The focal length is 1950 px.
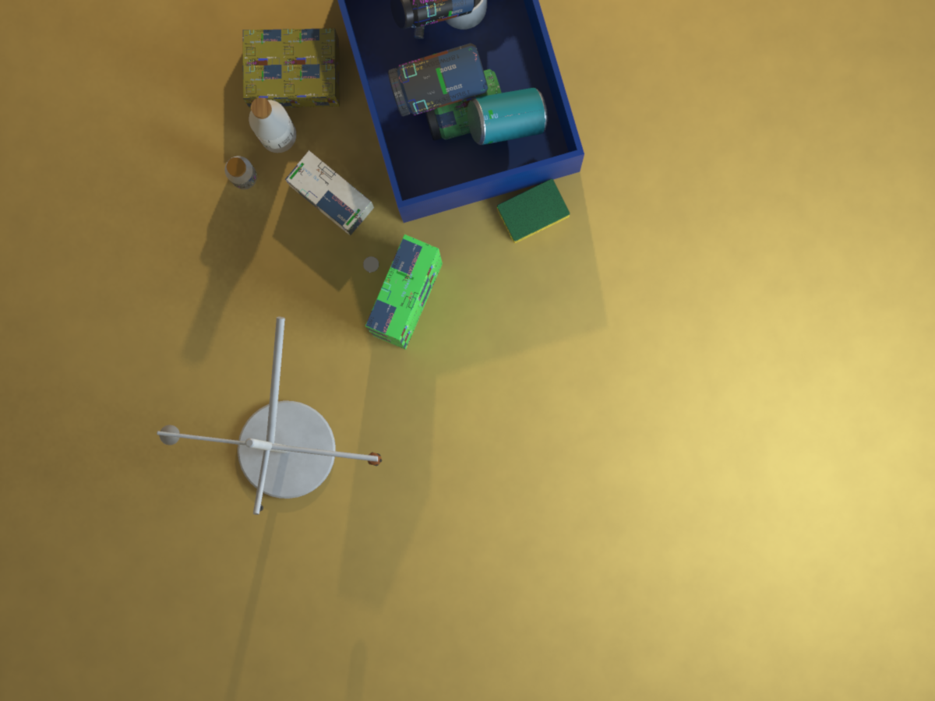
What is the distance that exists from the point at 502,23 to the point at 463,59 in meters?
0.202

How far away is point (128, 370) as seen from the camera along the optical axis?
3166 millimetres

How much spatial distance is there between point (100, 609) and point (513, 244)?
0.892 metres

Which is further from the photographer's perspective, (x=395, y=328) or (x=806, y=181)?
(x=806, y=181)

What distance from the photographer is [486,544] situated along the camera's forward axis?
3.136m

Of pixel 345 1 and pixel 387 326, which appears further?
pixel 345 1

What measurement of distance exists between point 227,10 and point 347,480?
31.41 inches

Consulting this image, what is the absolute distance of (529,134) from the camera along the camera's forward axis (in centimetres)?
306.7

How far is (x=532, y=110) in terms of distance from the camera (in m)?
3.043

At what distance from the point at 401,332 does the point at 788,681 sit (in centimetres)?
84.3

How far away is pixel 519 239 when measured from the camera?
3.141 m

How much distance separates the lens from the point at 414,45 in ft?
10.475

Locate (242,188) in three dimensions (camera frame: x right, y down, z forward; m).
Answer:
(-0.367, -0.264, 3.176)

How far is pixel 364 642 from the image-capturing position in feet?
10.264

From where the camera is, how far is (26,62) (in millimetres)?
3205

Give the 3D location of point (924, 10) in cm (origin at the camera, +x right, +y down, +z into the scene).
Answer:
(74.8, -55.7, 318.6)
